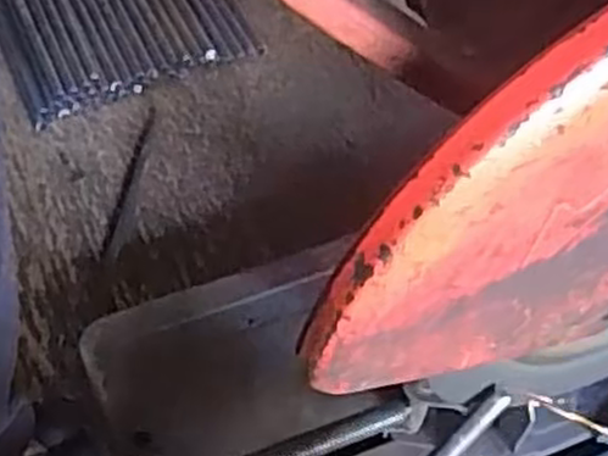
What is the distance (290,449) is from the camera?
580 millimetres

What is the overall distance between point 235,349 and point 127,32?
0.41m

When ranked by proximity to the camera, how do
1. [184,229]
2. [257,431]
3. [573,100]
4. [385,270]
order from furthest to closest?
[184,229] → [257,431] → [385,270] → [573,100]

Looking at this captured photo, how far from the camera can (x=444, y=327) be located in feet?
1.13

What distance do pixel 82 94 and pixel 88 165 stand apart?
73 mm

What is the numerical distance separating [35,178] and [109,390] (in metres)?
0.27

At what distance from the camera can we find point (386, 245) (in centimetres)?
31.2

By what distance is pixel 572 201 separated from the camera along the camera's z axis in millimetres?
317

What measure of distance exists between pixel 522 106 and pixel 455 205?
0.122ft

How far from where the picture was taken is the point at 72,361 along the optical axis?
721 millimetres

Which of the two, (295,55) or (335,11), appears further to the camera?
(295,55)

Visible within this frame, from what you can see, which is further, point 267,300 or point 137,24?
point 137,24

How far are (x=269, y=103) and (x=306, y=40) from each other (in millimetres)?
87

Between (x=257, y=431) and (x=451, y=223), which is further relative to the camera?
(x=257, y=431)

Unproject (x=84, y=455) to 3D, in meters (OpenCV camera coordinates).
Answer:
(-0.151, 0.157, 0.633)

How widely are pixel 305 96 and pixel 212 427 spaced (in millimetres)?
386

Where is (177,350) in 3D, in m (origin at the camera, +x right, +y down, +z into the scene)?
(-0.092, 0.089, 0.666)

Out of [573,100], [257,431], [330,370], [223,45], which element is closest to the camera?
[573,100]

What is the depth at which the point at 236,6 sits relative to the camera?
0.96 meters

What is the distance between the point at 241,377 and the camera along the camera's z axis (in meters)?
0.66

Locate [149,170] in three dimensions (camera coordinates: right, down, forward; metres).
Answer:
(-0.141, -0.053, 0.841)

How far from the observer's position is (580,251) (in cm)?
34.3

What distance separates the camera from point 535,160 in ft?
0.97
